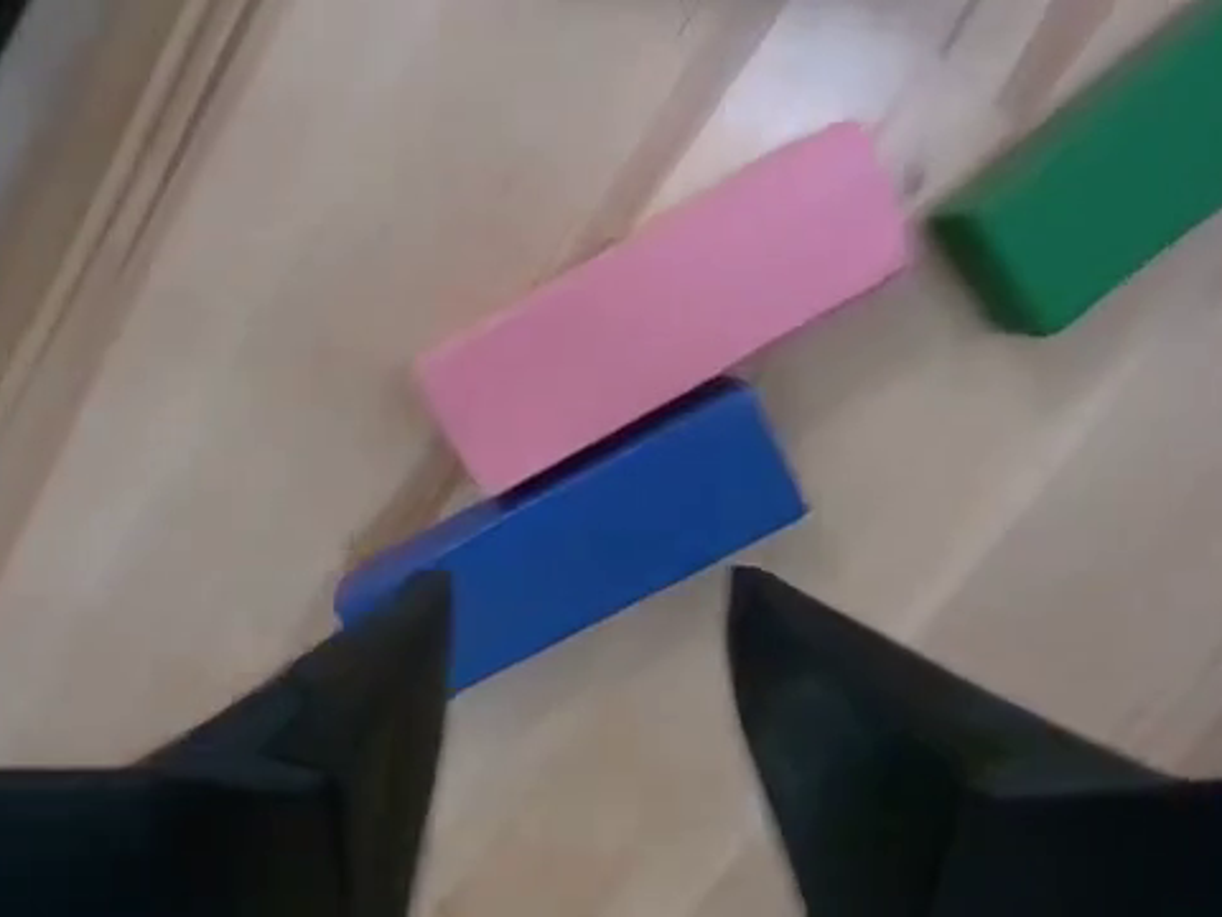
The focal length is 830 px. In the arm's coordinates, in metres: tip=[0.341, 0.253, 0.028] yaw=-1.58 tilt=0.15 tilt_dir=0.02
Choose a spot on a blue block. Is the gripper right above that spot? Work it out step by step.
Blue block: at (579, 551)
Spot straight below the gripper: (587, 562)
Offset right in the image ≈ -0.001 m
Offset up in the image ≈ 0.002 m
Image right, in the arm's axes = (cos(yaw), sin(yaw)) = (cos(-1.58), sin(-1.58)) = (-0.009, -1.000)
Image up, in the arm's axes = (-sin(yaw), cos(yaw)) = (1.000, -0.009)
Move = offset right × image right + offset up × image up = -0.001 × (-0.009, -1.000) + 0.002 × (1.000, -0.009) = (0.002, 0.001) m
Goal = tip + move = (0.341, 0.253) + (0.002, 0.001) = (0.343, 0.254) m
Length of the move = √(0.002² + 0.001²) = 0.002 m
Lined up (within 0.02 m)? 0.002 < 0.02, so yes
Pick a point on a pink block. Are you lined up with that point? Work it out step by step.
Pink block: at (670, 291)
Spot straight below the gripper: (587, 562)
Offset right in the image ≈ 0.012 m
Offset up in the image ≈ 0.042 m
Image right, in the arm's axes = (cos(yaw), sin(yaw)) = (cos(-1.58), sin(-1.58)) = (-0.009, -1.000)
Image up, in the arm's axes = (-sin(yaw), cos(yaw)) = (1.000, -0.009)
Move = offset right × image right + offset up × image up = 0.012 × (-0.009, -1.000) + 0.042 × (1.000, -0.009) = (0.042, -0.012) m
Goal = tip + move = (0.341, 0.253) + (0.042, -0.012) = (0.383, 0.241) m
Length of the move = √(0.042² + (-0.012)²) = 0.044 m
Lined up (within 0.02 m)? 0.044 ≥ 0.02, so no
